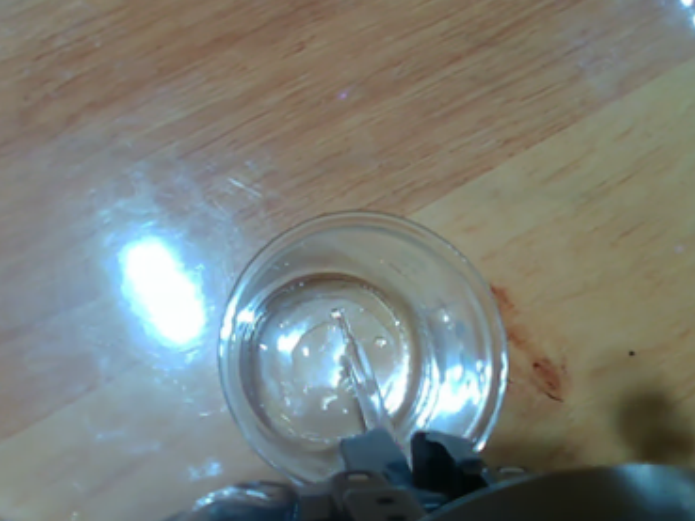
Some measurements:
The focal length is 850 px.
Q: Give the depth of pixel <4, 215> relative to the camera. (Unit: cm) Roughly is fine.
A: approximately 33 centimeters
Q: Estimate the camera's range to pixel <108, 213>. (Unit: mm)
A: approximately 331 millimeters
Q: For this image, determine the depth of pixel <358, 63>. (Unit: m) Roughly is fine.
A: approximately 0.35 meters
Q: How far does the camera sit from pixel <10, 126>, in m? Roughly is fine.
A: approximately 0.33 meters
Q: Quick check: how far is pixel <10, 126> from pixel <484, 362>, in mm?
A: approximately 208 millimeters
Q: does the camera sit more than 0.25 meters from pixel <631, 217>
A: yes
